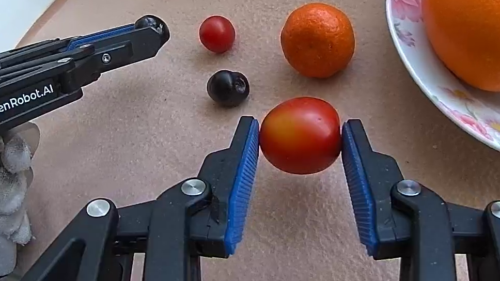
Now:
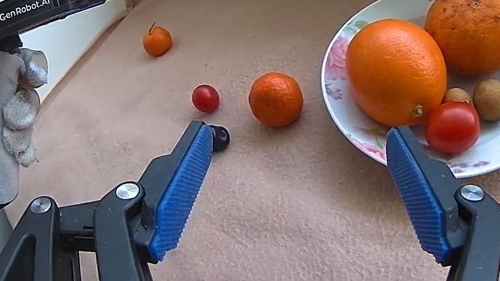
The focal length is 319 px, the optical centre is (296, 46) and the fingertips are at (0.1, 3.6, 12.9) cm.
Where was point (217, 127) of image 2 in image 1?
[234, 74]
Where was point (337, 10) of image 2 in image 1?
out of view
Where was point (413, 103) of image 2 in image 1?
out of view
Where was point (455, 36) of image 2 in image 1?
out of view
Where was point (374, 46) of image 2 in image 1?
out of view
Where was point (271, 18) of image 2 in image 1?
out of view
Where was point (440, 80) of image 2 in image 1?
out of view
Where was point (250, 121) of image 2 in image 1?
[278, 67]
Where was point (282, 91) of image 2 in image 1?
[332, 28]
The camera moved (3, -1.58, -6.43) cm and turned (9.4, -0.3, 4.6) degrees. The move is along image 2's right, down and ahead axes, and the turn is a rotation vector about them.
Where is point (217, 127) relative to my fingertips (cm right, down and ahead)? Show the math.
Match in image 1: (234, 74)
Lens distortion: too large to triangulate
Depth by eye ≈ 23.9 cm
Right of the camera ≈ -6.1 cm
Down from the camera ≈ 6.3 cm
From the fingertips = (right, down, depth) − fingertips = (-6.1, 6.3, 23.9) − (0.1, 3.6, 12.9) = (-6.2, 2.7, 11.0) cm
Would closing now pinch that exact spot? no
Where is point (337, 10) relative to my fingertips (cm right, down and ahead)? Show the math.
Match in image 1: out of view, so can't triangulate
Depth by eye ≈ 32.7 cm
Right of the camera = (x − centre x) × depth / focal length = (337 − 296) × 32.7 / 319 = 4.2 cm
Down from the camera = (y − centre y) × depth / focal length = (10 − 46) × 32.7 / 319 = -3.7 cm
From the fingertips = (right, down, depth) − fingertips = (4.2, -3.7, 32.7) − (0.1, 3.6, 12.9) = (4.1, -7.3, 19.8) cm
Would closing now pinch that exact spot? no
